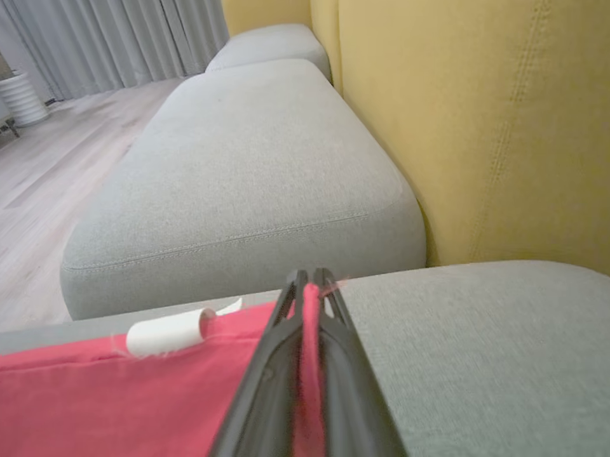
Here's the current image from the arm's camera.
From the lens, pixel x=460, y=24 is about 35.3 cm away.
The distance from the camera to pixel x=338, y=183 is 47.6 cm.
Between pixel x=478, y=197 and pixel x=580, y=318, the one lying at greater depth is pixel x=478, y=197.
